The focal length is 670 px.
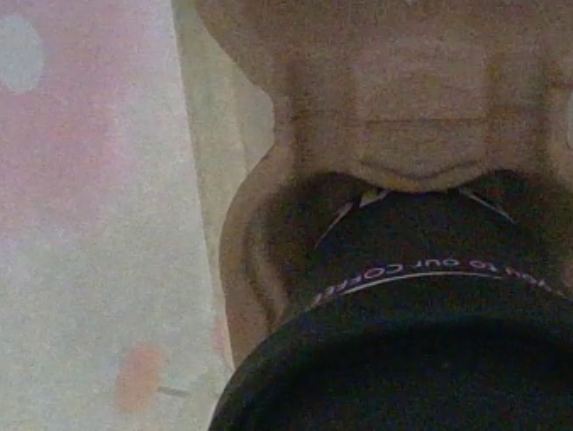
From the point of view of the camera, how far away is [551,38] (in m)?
0.133

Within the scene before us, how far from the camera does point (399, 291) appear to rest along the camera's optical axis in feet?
0.312

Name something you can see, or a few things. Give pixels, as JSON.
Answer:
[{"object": "brown pulp carrier", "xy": [411, 92]}]

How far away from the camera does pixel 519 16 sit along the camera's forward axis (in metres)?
0.135

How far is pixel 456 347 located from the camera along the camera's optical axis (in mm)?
100

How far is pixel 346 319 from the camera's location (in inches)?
3.63

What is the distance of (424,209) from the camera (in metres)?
0.126

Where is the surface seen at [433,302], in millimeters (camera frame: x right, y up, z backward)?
(21, -12, -91)

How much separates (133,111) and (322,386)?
12.9 cm

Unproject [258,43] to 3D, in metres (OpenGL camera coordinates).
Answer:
(-0.005, 0.034, -0.137)

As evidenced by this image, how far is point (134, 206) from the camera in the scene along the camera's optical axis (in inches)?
8.24

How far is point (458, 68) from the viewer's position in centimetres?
13.0
